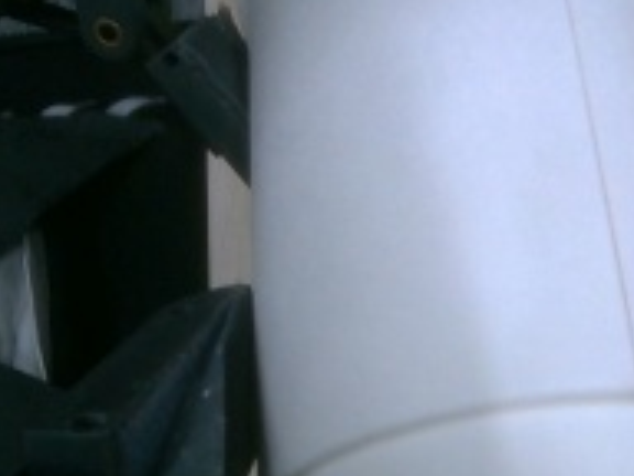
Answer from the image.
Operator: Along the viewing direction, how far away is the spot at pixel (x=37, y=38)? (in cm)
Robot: About 41.5 centimetres.
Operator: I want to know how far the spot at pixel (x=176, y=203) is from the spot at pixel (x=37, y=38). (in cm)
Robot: approx 15.9 centimetres
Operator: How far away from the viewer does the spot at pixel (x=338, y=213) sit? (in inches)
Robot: The depth is 3.0 inches.
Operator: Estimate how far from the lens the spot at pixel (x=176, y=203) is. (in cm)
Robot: Roughly 31.5 centimetres.
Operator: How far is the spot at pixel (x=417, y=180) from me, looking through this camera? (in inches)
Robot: Its depth is about 2.8 inches.
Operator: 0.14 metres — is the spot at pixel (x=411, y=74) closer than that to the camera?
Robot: Yes.
